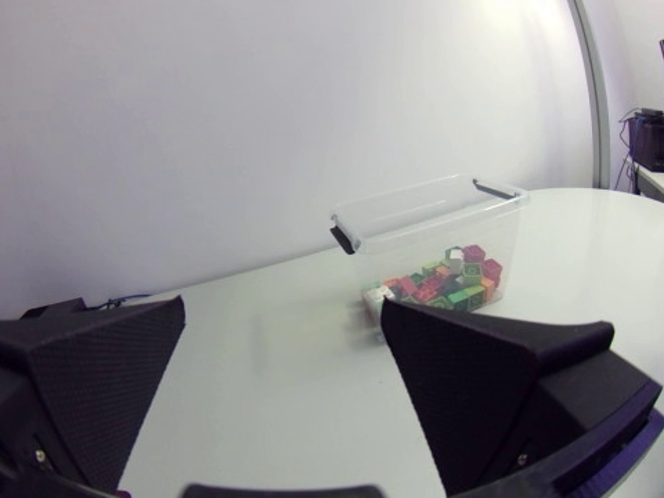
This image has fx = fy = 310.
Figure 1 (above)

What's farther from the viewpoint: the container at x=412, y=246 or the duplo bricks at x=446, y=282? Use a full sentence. Of the pair the container at x=412, y=246 and the duplo bricks at x=446, y=282, the one farther out is the duplo bricks.
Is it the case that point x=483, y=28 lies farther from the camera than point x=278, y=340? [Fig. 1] yes
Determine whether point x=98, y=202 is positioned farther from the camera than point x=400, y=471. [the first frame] yes
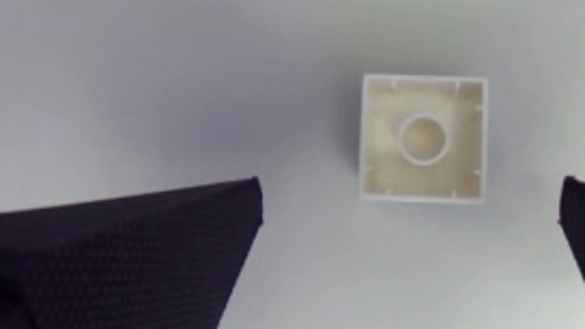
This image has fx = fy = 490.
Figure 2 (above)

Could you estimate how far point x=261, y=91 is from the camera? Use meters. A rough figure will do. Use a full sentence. Point x=261, y=91 sits 0.15 m from the camera.
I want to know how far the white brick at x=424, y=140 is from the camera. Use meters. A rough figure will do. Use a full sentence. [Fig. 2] From where the picture was taken, the white brick at x=424, y=140 is about 0.12 m away.
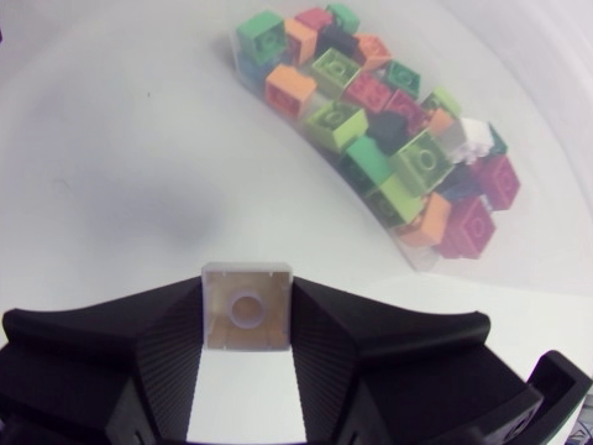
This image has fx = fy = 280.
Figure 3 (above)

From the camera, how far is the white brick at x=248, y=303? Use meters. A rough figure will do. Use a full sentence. As far as I can tell, the white brick at x=248, y=303 is 0.09 m from the camera.
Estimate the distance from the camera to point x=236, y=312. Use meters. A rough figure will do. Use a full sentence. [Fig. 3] The z-distance from the camera to point x=236, y=312 is 0.09 m.
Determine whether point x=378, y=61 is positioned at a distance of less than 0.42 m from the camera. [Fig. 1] no
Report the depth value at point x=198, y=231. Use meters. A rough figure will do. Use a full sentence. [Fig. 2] The estimated depth of point x=198, y=231 from the camera is 0.09 m.
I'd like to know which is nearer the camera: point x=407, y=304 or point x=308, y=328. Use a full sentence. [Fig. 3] Comparing how far point x=407, y=304 and point x=308, y=328 are from the camera, the nearer is point x=308, y=328.
